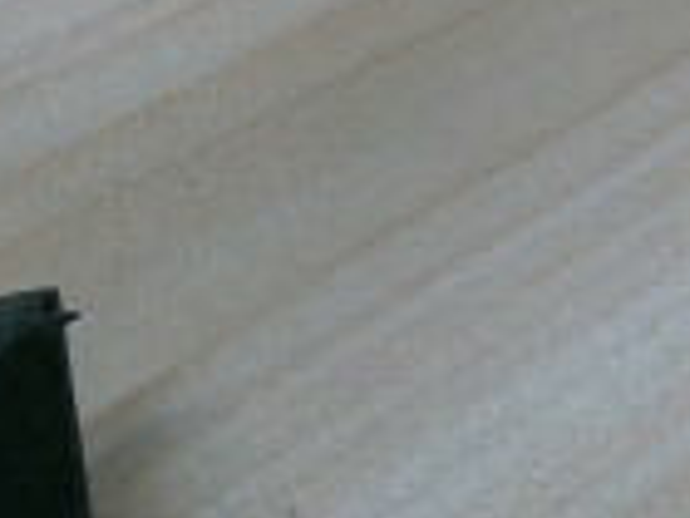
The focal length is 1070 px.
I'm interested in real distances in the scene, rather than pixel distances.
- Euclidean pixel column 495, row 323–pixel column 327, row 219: 0.021 meters.
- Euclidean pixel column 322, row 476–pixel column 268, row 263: 0.023 meters.
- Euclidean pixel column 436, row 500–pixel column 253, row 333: 0.025 meters.
